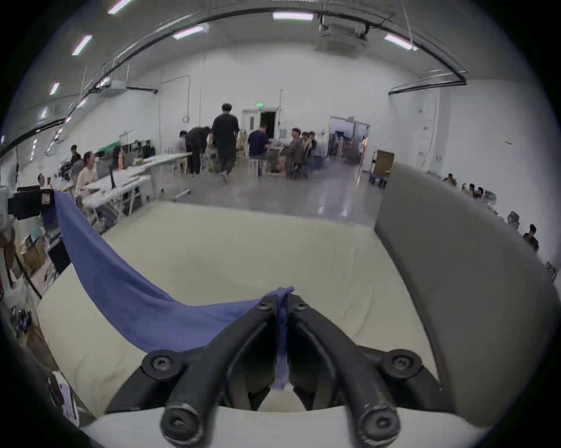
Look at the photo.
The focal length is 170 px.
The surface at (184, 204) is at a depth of 127 cm.
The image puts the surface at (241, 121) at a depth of 577 cm.
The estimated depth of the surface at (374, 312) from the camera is 54 cm.
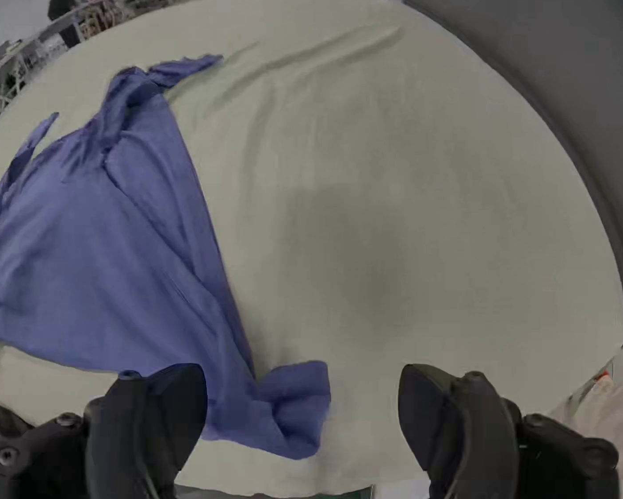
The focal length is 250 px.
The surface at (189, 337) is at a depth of 16 cm.
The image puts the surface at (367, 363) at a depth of 15 cm.
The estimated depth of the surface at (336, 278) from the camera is 18 cm.
